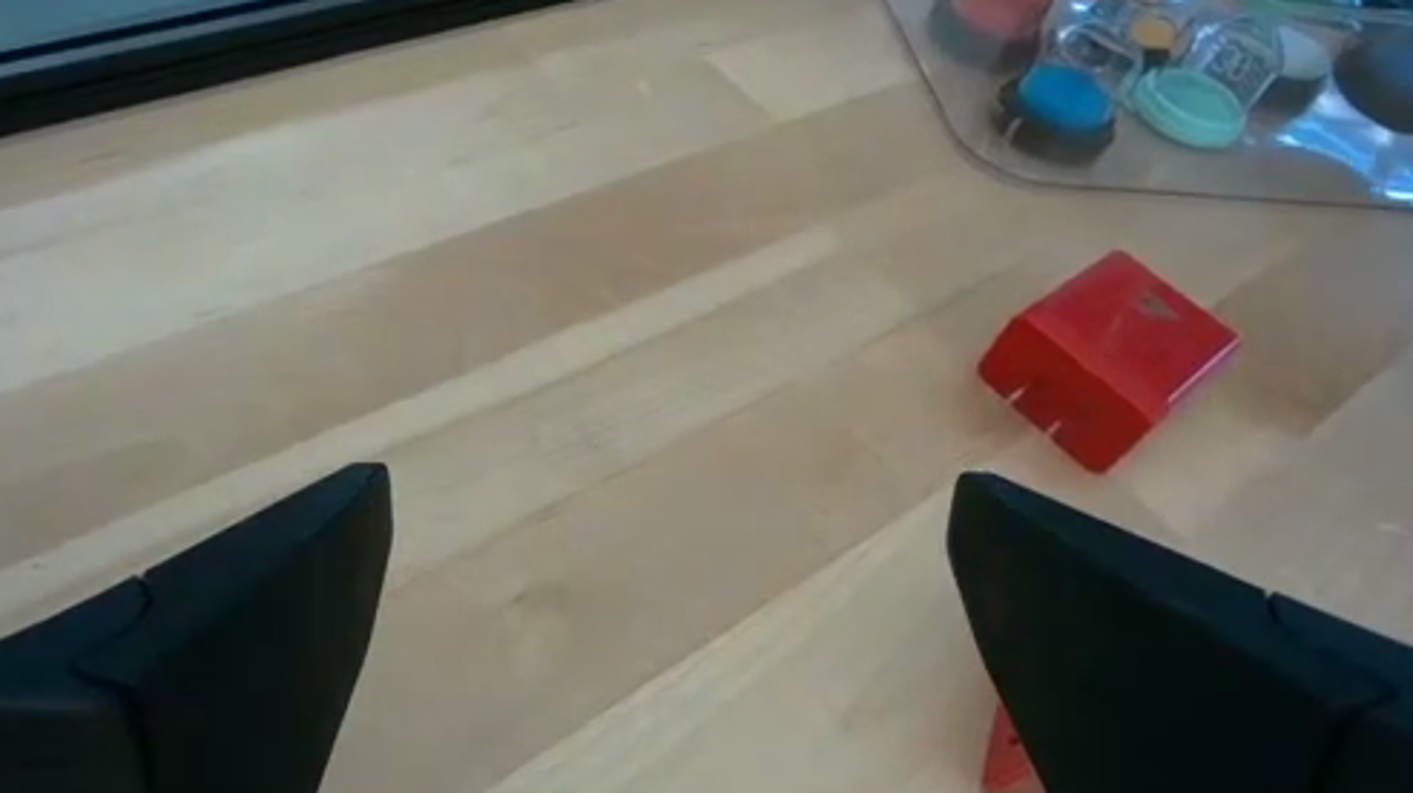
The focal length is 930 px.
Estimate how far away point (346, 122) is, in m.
0.31
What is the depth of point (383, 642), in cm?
20.2
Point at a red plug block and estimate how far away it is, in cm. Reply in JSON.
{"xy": [1104, 351], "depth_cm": 25.8}
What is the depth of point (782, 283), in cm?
29.2
